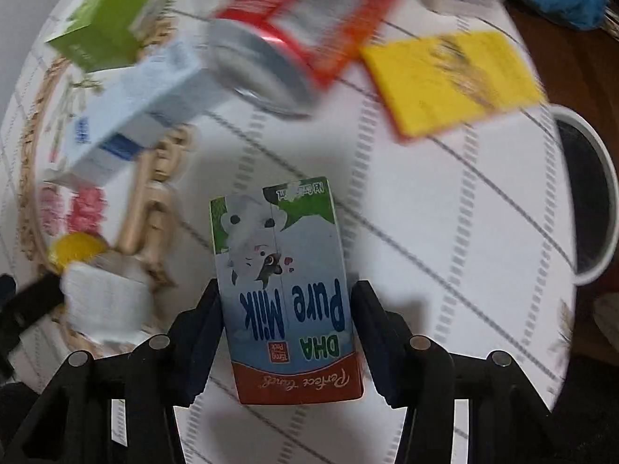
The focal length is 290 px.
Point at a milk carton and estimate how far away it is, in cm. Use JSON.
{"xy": [287, 297], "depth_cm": 9.9}
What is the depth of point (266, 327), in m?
0.098
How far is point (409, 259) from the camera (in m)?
0.124
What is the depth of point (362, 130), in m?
0.136
